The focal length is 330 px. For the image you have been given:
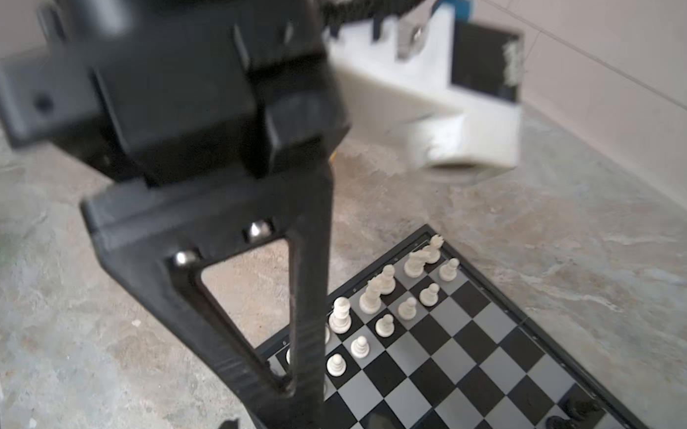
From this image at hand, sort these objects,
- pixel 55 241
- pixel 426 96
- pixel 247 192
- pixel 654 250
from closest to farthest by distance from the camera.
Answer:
pixel 247 192 → pixel 426 96 → pixel 55 241 → pixel 654 250

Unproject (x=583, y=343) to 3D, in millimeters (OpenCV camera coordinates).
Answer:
(222, 115, 331)

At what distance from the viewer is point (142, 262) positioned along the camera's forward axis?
0.07 m

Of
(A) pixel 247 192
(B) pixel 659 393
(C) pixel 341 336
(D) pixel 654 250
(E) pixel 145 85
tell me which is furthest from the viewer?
(D) pixel 654 250

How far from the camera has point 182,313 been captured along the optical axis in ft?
0.27

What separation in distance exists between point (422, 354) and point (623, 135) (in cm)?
41.0

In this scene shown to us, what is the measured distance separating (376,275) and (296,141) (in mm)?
272

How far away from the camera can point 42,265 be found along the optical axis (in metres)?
0.33

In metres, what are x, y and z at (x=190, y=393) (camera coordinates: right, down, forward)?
(-0.139, 0.152, 0.271)

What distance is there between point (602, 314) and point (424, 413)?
21.2 centimetres

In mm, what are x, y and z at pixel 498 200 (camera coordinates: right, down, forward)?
(179, -11, 421)

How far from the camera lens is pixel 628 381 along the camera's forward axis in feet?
1.03

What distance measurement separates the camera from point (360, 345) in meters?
0.28

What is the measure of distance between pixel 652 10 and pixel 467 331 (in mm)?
396

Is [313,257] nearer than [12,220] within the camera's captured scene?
Yes

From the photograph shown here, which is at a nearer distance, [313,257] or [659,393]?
[313,257]

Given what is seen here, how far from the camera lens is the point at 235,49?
0.06m

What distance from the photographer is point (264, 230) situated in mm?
87

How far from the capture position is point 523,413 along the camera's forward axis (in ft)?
0.90

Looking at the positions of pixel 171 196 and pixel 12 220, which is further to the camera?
pixel 12 220

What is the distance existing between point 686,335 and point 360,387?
0.32m

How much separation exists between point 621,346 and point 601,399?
2.78 inches

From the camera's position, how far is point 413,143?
125 millimetres
